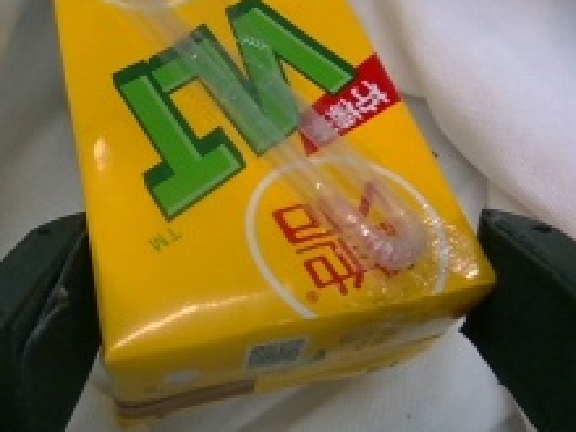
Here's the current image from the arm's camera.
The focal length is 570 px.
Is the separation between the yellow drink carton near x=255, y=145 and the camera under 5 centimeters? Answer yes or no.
no
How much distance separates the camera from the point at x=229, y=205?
8.3 centimeters
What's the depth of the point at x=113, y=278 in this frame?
7.6 centimeters
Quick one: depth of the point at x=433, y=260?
8.6 centimeters
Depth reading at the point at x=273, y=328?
7.7 centimeters
